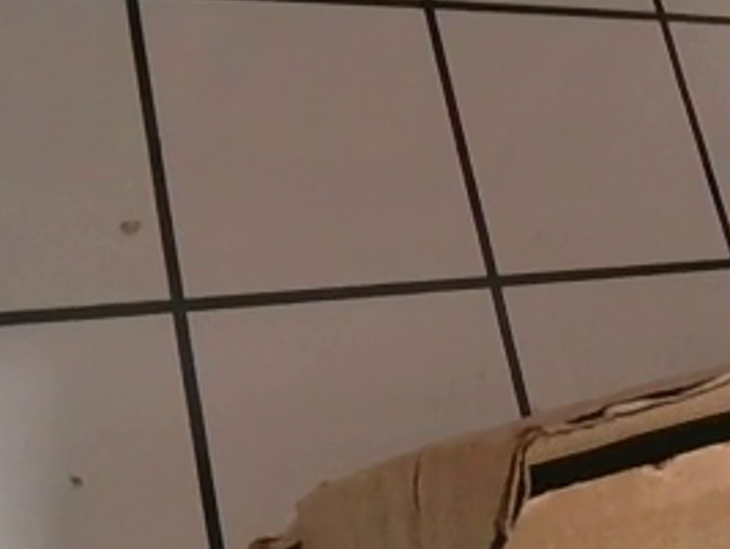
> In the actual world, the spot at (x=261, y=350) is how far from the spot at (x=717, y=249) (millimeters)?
173
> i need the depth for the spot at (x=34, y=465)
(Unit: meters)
0.27
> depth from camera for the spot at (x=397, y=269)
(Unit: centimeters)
33
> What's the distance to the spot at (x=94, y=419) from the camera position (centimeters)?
28
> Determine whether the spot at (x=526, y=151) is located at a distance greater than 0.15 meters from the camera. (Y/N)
Y
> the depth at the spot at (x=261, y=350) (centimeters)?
30
